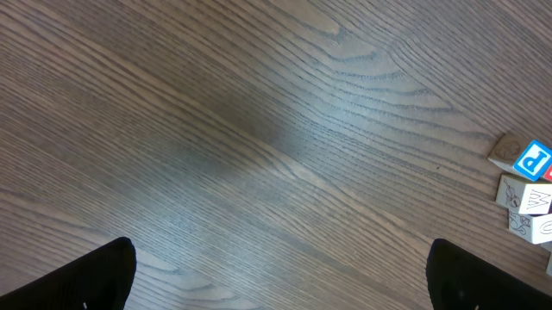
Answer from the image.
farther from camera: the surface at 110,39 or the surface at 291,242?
the surface at 291,242
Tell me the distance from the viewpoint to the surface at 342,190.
about 27.9 cm
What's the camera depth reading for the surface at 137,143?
about 25.6 cm
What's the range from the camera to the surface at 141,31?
about 23.3 cm
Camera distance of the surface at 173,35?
about 23.6 cm
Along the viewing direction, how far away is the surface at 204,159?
about 26.3 cm
